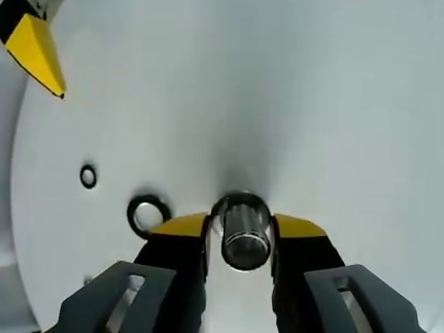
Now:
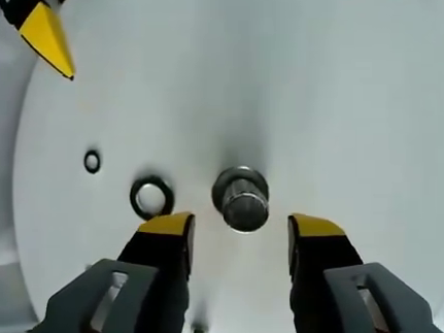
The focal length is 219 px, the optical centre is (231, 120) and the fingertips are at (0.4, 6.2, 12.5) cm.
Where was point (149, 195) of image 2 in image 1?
[146, 214]
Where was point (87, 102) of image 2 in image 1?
[81, 116]
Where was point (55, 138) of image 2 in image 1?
[51, 151]
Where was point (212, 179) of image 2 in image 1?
[212, 200]
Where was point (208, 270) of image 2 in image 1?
[214, 281]
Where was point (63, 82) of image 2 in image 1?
[54, 99]
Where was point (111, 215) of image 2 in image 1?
[108, 230]
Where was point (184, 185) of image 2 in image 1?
[182, 203]
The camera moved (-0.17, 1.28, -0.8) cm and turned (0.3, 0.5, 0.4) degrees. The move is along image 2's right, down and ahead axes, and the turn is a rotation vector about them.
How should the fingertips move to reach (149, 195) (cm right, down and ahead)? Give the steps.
In image 1: (146, 214)
Lens distortion: too large to triangulate
Depth by eye ≈ 14.4 cm
Right of the camera ≈ -5.9 cm
Down from the camera ≈ 5.5 cm
Offset = (right, down, depth) − fingertips = (-5.9, 5.5, 14.4) − (0.4, 6.2, 12.5) = (-6.3, -0.7, 1.9) cm
Is that point where the fingertips would close? no
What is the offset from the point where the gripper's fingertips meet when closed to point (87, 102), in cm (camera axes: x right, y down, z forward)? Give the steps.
In image 1: (81, 116)
Lens distortion: too large to triangulate
Depth by eye ≈ 15.9 cm
Right of the camera ≈ -12.4 cm
Down from the camera ≈ -1.5 cm
Offset = (right, down, depth) − fingertips = (-12.4, -1.5, 15.9) − (0.4, 6.2, 12.5) = (-12.8, -7.7, 3.4) cm
Is that point where the fingertips would close? no
